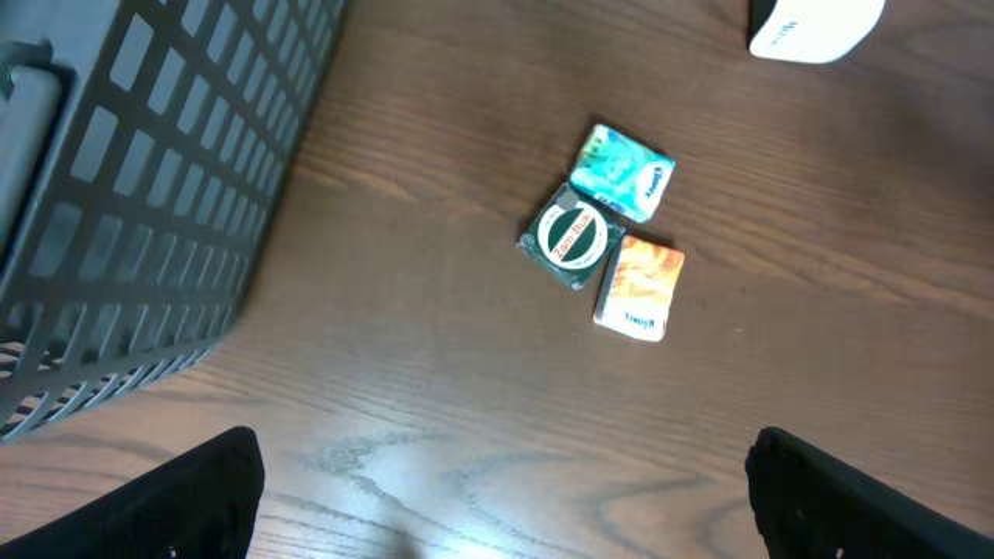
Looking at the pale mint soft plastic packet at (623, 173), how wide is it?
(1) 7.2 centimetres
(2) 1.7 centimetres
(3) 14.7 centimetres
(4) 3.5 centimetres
(1) 7.2 centimetres

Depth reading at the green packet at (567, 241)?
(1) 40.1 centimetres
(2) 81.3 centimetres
(1) 40.1 centimetres

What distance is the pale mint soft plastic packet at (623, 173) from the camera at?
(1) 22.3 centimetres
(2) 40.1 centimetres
(2) 40.1 centimetres

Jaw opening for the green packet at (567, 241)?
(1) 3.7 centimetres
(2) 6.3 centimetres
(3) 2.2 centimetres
(2) 6.3 centimetres

